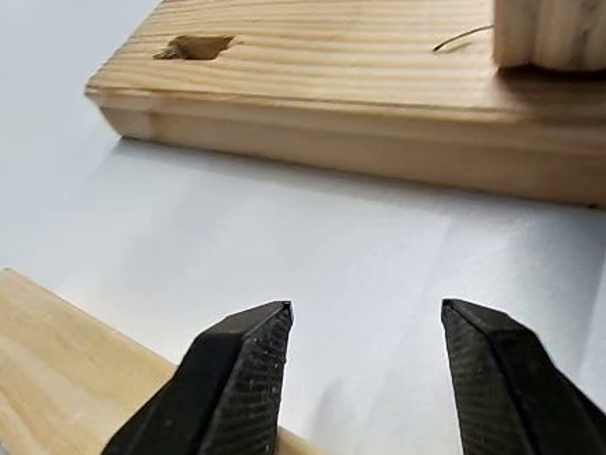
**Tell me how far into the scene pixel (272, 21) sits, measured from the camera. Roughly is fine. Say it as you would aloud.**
twenty centimetres

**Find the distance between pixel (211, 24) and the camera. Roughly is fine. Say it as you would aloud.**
twenty-three centimetres

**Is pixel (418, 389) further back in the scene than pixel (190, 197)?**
no

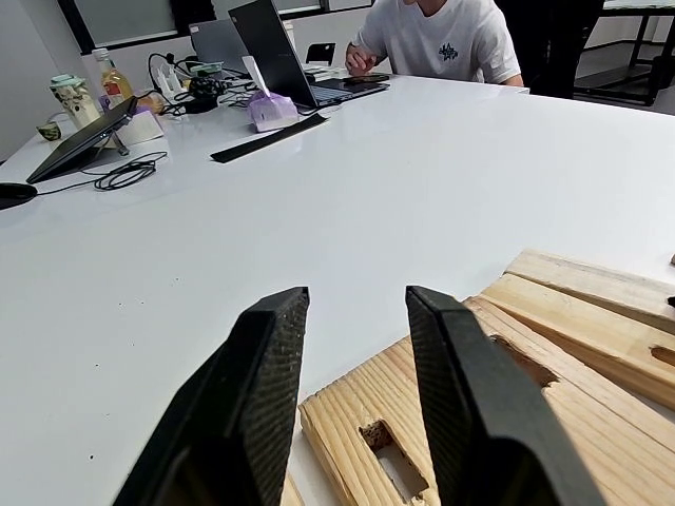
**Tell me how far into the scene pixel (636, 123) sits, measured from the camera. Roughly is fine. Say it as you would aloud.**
forty-eight centimetres

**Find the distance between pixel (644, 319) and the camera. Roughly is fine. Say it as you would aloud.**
nineteen centimetres

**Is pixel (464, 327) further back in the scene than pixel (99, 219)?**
no

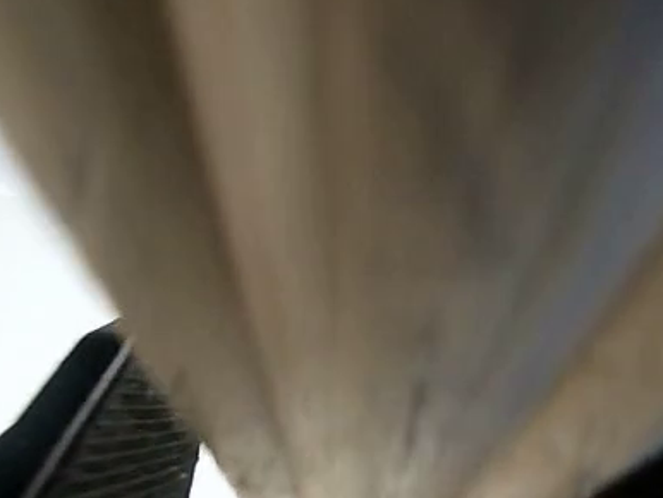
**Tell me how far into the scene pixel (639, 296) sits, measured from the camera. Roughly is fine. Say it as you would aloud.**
four centimetres

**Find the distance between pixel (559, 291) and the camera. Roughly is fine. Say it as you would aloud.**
four centimetres

